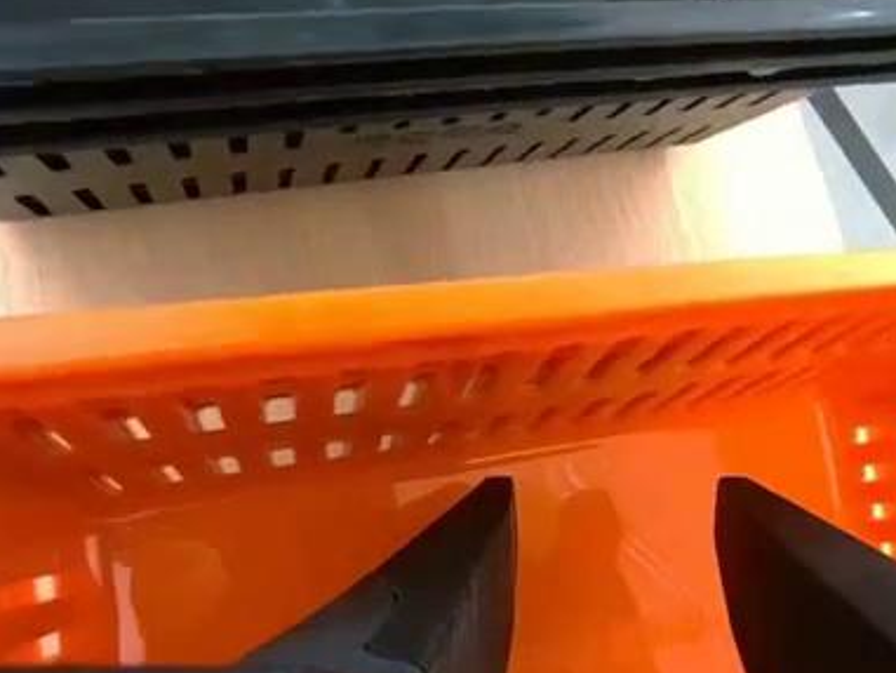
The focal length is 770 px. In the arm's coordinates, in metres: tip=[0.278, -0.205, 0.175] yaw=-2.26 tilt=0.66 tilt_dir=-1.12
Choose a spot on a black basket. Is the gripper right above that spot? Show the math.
Black basket: pixel (50, 78)
Where the gripper would land: (553, 517)
Error right in the image ≈ -0.070 m
Error up in the image ≈ 0.036 m
Image right, in the arm's axes = (cos(yaw), sin(yaw)) = (cos(-2.26), sin(-2.26)) = (-0.636, -0.772)
Image up, in the arm's axes = (-sin(yaw), cos(yaw)) = (0.772, -0.636)
Move = error right × image right + error up × image up = -0.070 × (-0.636, -0.772) + 0.036 × (0.772, -0.636) = (0.072, 0.031) m
New position = tip + move = (0.278, -0.205) + (0.072, 0.031) = (0.350, -0.174) m
Length of the move = √(0.072² + 0.031²) = 0.078 m
Lined up (within 0.02 m)? 0.078 ≥ 0.02, so no
